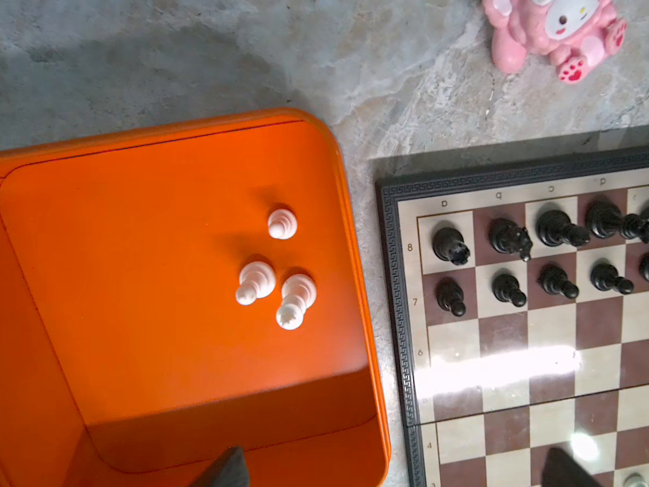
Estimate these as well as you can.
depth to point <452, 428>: 22.1 cm
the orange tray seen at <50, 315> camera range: 23.8 cm
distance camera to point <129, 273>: 22.9 cm
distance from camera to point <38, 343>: 23.3 cm
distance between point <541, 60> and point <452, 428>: 21.4 cm
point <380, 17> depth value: 19.3 cm
